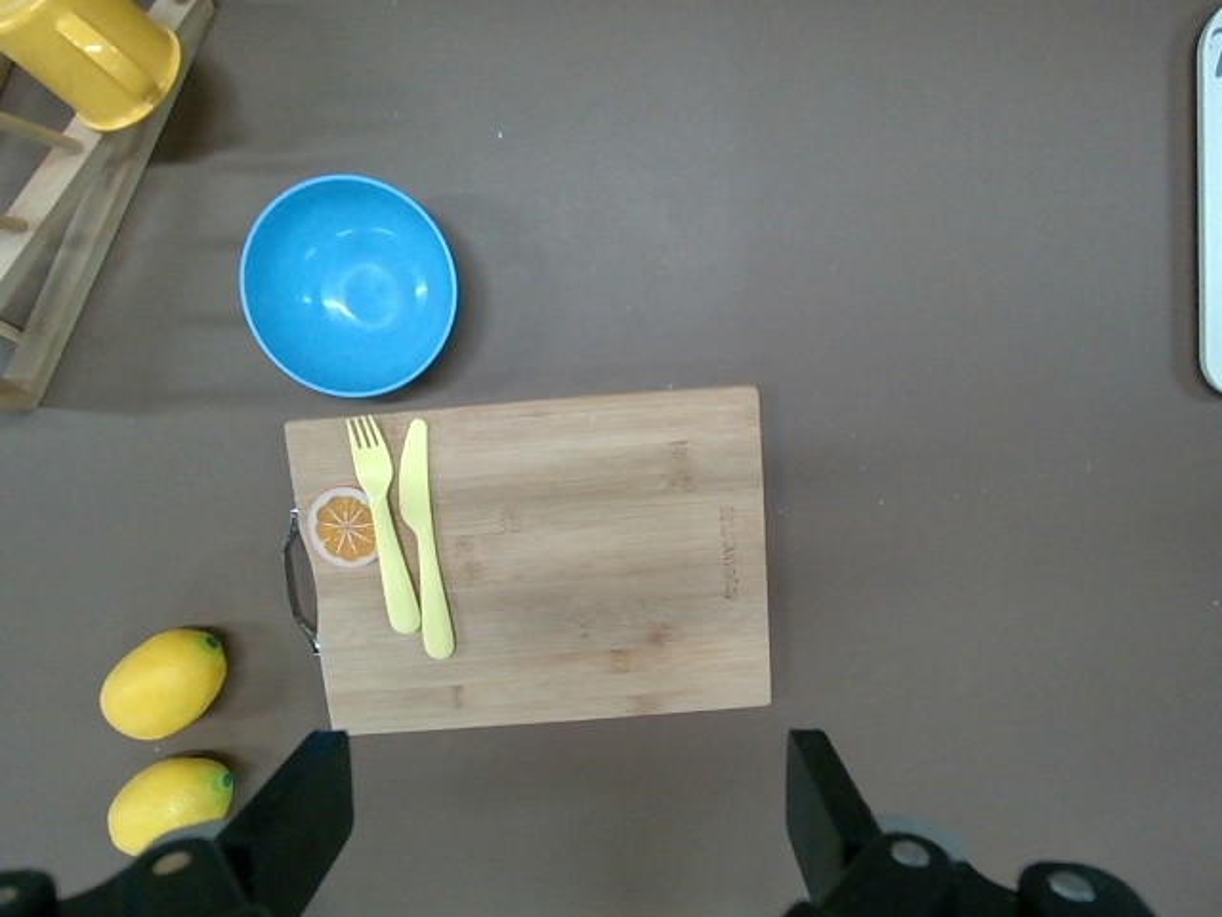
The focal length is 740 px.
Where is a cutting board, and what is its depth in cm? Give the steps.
Location: (600, 520)
Edge pixels: (313, 578), (764, 545)
Apparent span = √((764 − 313)² + (578 − 545)²) = 452 px
True span ≈ 32.4 cm
Depth = focal length × true span ÷ apparent span = 740 × 32.4 ÷ 452 = 53.0 cm
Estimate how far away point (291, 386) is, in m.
0.520
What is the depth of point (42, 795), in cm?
57.1
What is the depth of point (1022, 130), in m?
0.497
